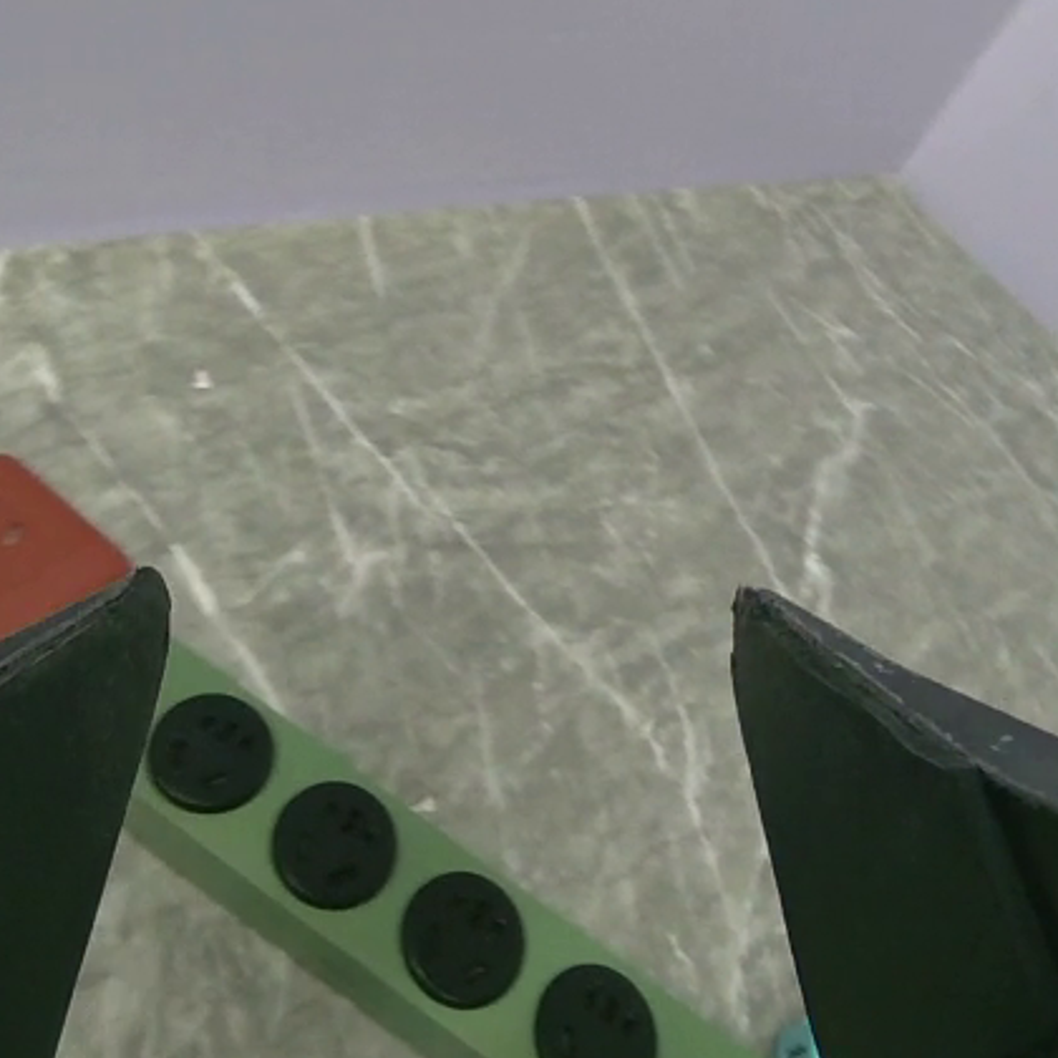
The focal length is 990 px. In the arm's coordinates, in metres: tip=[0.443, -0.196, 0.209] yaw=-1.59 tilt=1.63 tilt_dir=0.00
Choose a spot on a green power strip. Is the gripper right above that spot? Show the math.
Green power strip: pixel (255, 852)
Where the gripper would land: (258, 976)
Error right in the picture ≈ -0.009 m
Error up in the picture ≈ 0.023 m
Picture right, in the arm's axes = (cos(yaw), sin(yaw)) = (cos(-1.59), sin(-1.59)) = (-0.019, -1.000)
Picture up, in the arm's axes = (-sin(yaw), cos(yaw)) = (1.000, -0.019)
Move = error right × picture right + error up × picture up = -0.009 × (-0.019, -1.000) + 0.023 × (1.000, -0.019) = (0.023, 0.009) m
Goal = tip + move = (0.443, -0.196) + (0.023, 0.009) = (0.466, -0.187) m
Distance to move = √(0.023² + 0.009²) = 0.025 m
Lined up (within 0.02 m)? 0.025 ≥ 0.02, so no
